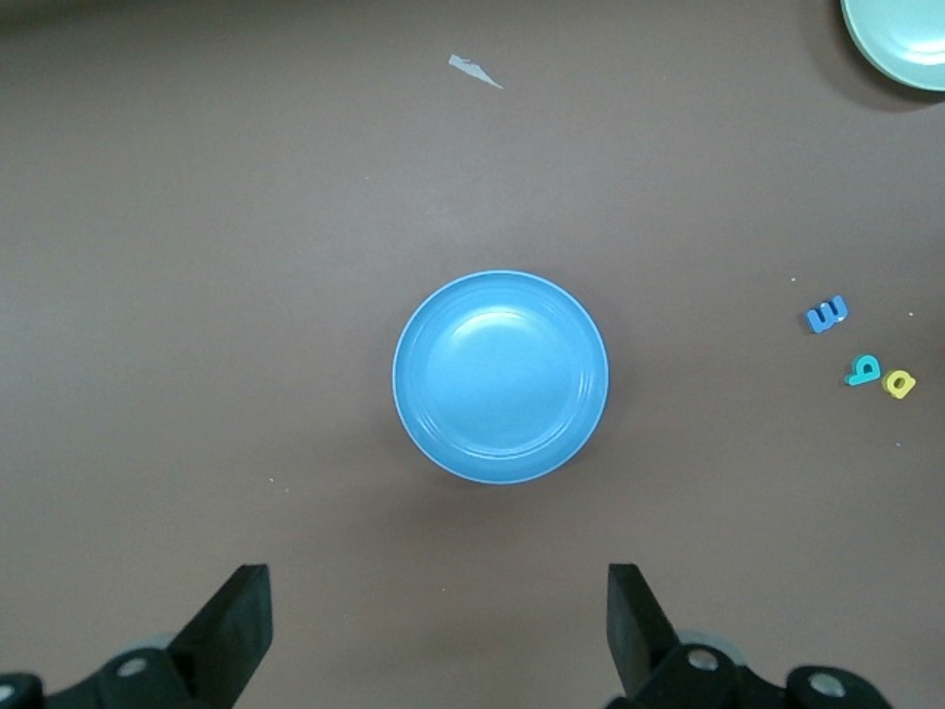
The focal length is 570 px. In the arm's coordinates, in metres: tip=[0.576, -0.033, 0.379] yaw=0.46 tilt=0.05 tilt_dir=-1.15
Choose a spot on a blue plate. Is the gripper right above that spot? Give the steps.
Blue plate: at (501, 377)
Spot straight below the gripper: (467, 370)
Error right in the picture ≈ 0.032 m
Error up in the picture ≈ -0.007 m
Picture right, in the arm's axes = (cos(yaw), sin(yaw)) = (cos(0.46), sin(0.46)) = (0.896, 0.444)
Picture up, in the arm's axes = (-sin(yaw), cos(yaw)) = (-0.444, 0.896)
Move = error right * picture right + error up * picture up = 0.032 * (0.896, 0.444) + (-0.007) * (-0.444, 0.896) = (0.032, 0.008) m
Goal = tip + move = (0.576, -0.033) + (0.032, 0.008) = (0.608, -0.025) m
Length of the move = sqrt(0.032^2 + 0.008^2) = 0.033 m
Lined up (within 0.02 m)? 0.033 >= 0.02, so no
